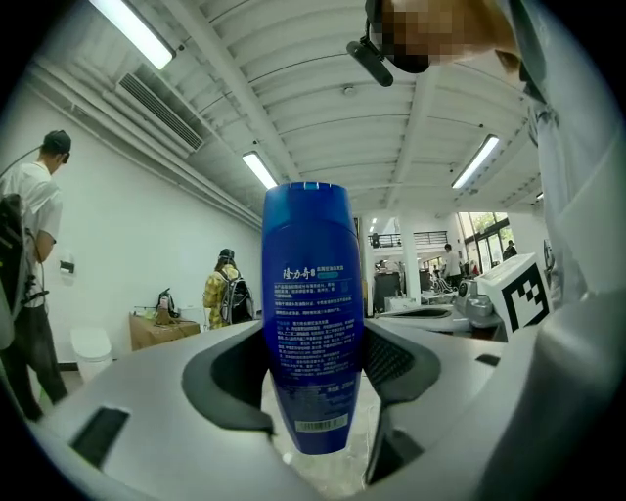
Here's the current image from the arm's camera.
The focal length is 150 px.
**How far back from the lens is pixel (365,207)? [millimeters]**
Roughly 3037 mm

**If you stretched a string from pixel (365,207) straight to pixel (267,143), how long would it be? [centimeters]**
Roughly 226.5 cm

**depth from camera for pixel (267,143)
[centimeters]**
Roughly 161.2 cm

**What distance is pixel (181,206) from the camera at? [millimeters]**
Roughly 1724 mm

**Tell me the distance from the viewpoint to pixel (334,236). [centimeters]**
Roughly 8.3 cm

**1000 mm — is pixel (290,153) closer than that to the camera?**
No

